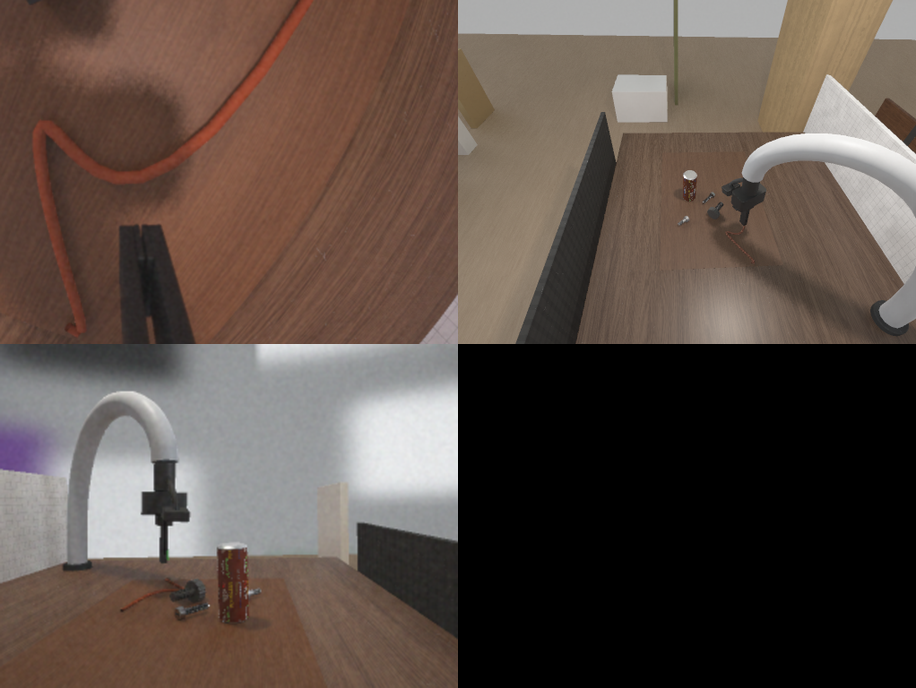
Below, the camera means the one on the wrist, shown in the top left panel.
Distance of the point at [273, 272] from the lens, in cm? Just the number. 24.4
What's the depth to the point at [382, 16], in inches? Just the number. 8.1
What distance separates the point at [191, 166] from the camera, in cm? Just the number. 19.0
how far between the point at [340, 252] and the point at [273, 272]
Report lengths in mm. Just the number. 60
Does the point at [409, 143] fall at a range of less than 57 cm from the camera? Yes
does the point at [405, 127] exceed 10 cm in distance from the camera Yes
